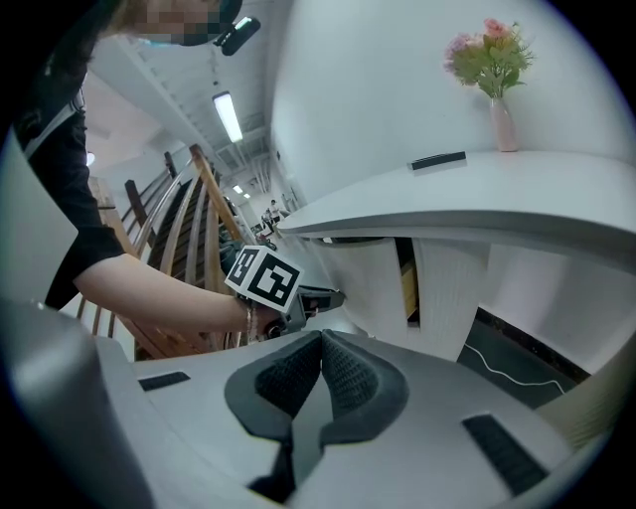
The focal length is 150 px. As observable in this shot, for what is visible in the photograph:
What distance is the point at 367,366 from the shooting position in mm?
65

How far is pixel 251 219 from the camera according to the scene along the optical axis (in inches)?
154.63

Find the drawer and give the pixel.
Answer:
(372, 282)

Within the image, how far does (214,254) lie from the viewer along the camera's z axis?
1430 mm

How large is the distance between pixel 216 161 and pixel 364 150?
3.334m

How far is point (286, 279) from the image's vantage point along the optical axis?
0.183 m

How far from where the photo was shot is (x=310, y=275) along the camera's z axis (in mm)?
1864

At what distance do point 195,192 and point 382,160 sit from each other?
2.123 metres

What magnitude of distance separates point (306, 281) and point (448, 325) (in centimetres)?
163.7

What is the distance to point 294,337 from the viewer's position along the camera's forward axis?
0.096m

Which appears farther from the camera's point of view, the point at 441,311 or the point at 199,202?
the point at 199,202

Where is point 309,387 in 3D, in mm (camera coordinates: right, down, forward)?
(-8, 94, 85)

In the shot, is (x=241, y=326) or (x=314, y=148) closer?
(x=241, y=326)

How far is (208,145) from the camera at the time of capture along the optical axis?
1.995 metres

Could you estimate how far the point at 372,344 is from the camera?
8.6cm

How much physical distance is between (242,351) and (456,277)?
0.858ft

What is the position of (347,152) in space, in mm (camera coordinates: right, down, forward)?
(184, -721, 937)

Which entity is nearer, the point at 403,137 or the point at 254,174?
the point at 403,137
